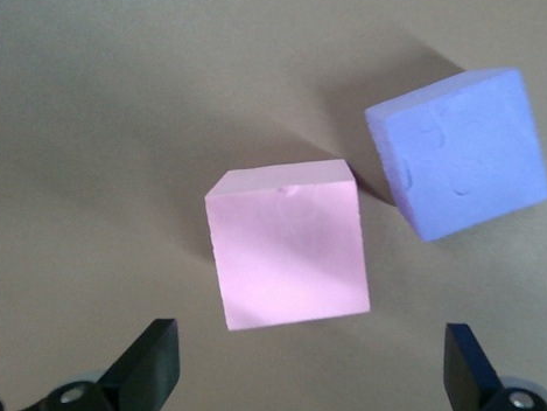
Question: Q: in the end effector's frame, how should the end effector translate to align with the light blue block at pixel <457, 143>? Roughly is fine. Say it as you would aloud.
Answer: Two inches right, then three inches up

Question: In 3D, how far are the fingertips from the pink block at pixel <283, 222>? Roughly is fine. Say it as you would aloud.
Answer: Two inches

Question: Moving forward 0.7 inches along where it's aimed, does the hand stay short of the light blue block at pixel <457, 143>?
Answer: Yes

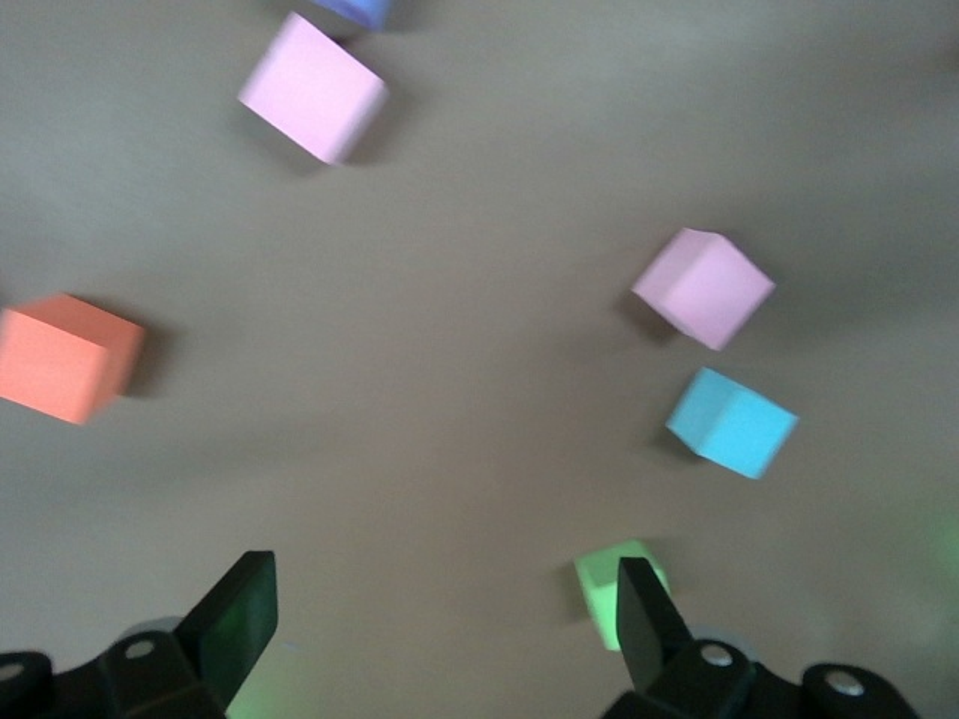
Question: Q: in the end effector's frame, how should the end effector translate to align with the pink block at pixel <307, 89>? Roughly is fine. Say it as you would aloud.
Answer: Four inches left, then eight inches up

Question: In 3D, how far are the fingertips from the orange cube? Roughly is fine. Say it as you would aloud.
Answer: Fourteen inches

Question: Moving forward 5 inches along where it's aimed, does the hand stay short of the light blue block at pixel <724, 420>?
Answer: Yes

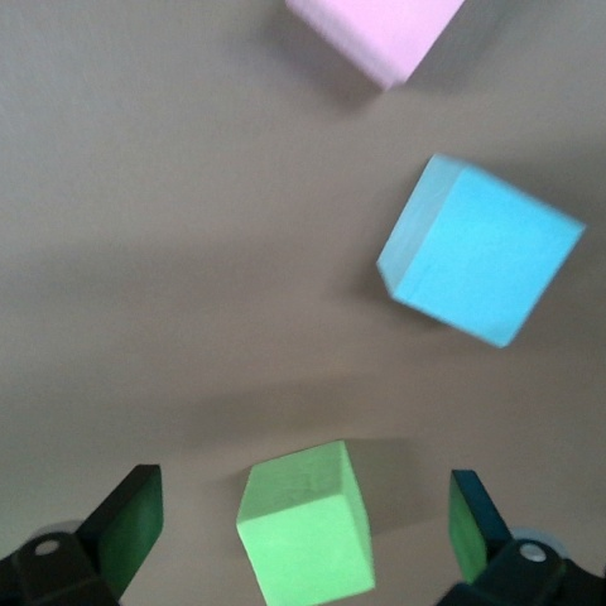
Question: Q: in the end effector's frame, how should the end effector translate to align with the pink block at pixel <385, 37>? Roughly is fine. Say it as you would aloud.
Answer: One inch right, then six inches up

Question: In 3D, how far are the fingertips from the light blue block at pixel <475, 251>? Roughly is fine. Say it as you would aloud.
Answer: Four inches

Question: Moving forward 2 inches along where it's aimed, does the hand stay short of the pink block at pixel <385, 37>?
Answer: No

